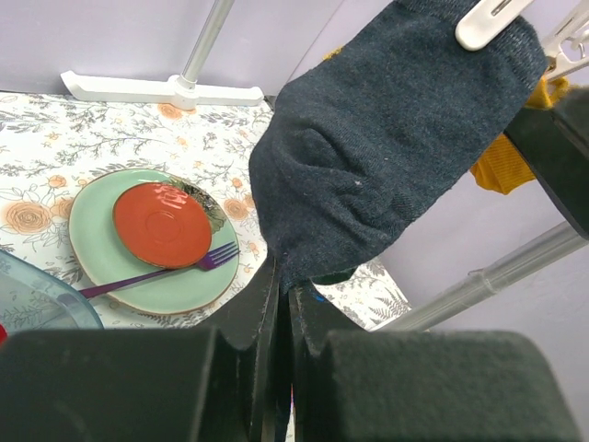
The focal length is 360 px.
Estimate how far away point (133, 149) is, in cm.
50.1
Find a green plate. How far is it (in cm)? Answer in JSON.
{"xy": [182, 290], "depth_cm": 40.8}
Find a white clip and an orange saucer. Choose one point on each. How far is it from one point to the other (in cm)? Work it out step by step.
White clip: at (490, 17), depth ≈ 14.4 cm
Orange saucer: at (162, 226), depth ≈ 43.5 cm
Difference across the image ≈ 24.8 cm
Depth difference = 43.5 - 14.4 = 29.1 cm
Straight-line distance = √(difference across the image² + depth difference²) = √(24.8² + 29.1²) = 38.2 cm
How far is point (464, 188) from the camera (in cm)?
60.6
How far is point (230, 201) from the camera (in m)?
0.55
